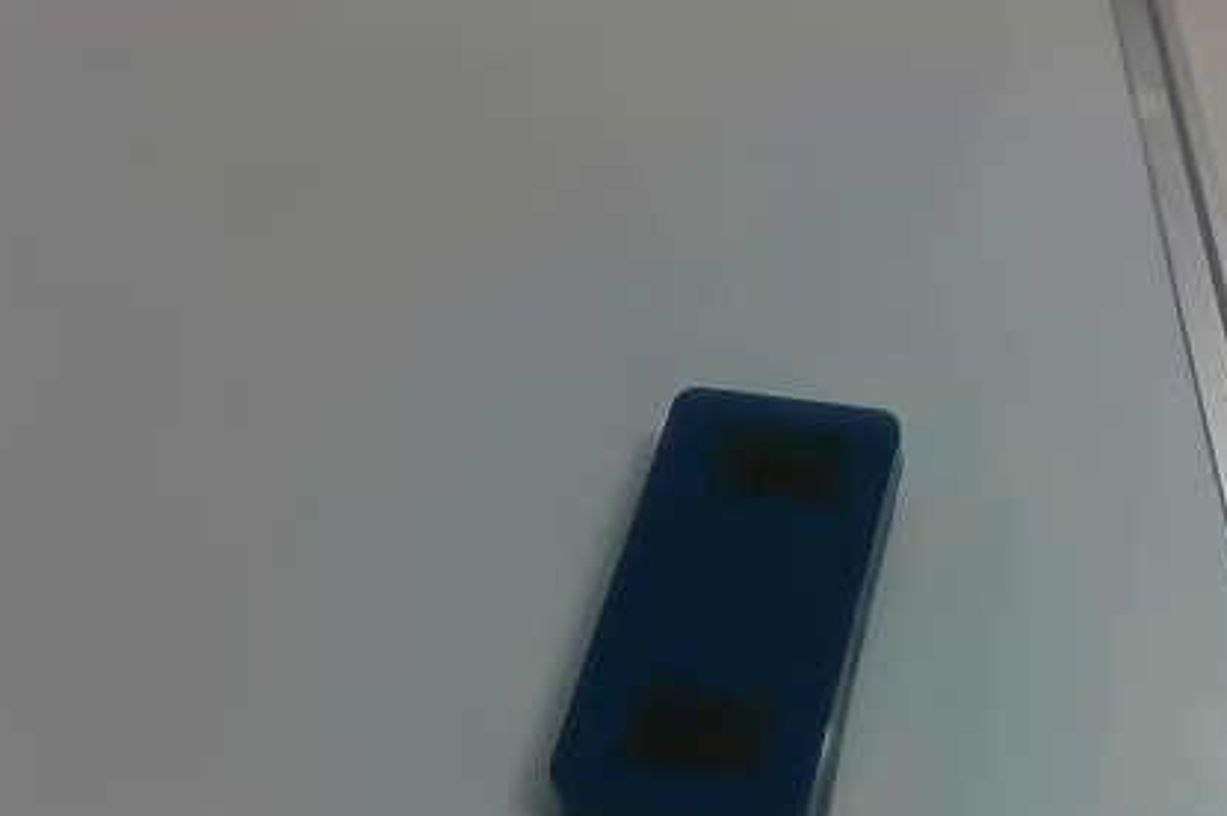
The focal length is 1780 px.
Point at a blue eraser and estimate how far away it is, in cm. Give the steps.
Position in the image: (696, 749)
Endpoints: (604, 602), (855, 657)
Apparent span = sqrt((855 - 604)^2 + (657 - 602)^2) = 257 px
True span ≈ 5.9 cm
Depth = focal length * true span / apparent span = 1780 * 5.9 / 257 = 40.9 cm
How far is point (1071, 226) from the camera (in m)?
0.513
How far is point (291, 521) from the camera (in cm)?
46.2
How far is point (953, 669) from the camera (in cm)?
42.4
